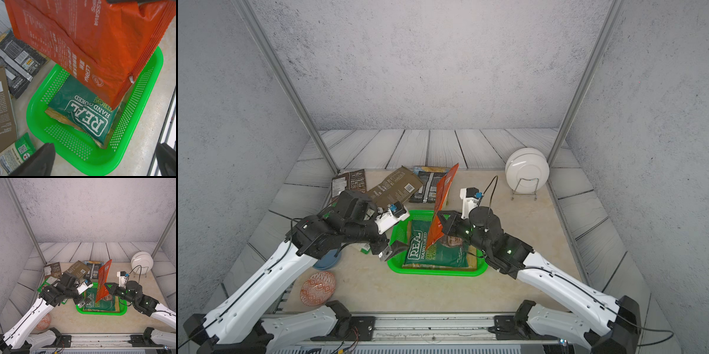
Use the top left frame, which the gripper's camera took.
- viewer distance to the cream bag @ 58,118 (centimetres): 32
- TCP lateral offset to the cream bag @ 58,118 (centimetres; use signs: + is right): -12
